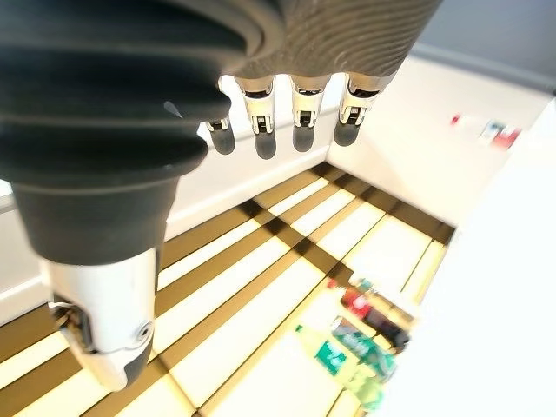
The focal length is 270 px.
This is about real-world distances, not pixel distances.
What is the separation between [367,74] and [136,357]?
99mm

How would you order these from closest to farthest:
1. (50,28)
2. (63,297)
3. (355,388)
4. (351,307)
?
(50,28), (63,297), (355,388), (351,307)

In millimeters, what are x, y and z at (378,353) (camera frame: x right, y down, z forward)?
(250, 290, 611)

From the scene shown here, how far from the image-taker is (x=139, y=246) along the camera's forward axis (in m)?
0.06

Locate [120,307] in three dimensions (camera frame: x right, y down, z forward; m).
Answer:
(-0.032, 0.019, 0.061)

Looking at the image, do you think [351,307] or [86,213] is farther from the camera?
[351,307]

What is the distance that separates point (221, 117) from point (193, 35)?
0.02m

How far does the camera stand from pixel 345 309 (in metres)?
0.79

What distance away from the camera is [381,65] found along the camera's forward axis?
79 millimetres

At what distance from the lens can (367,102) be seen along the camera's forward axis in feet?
0.41

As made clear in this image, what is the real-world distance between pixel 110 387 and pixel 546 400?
266mm

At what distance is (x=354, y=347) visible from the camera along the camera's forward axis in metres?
0.60

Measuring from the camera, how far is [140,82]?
44 mm

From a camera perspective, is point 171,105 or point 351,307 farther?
point 351,307

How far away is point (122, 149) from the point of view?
4.6 cm

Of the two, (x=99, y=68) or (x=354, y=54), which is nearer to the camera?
(x=99, y=68)

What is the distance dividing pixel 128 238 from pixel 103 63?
0.098ft

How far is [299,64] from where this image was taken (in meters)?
0.07

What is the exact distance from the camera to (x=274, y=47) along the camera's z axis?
6.0 cm

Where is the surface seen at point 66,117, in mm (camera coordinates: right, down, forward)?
(-29, -15, 41)

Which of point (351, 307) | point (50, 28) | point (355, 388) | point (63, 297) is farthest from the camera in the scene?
point (351, 307)

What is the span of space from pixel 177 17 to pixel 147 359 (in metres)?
0.08

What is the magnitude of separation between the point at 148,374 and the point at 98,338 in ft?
2.61
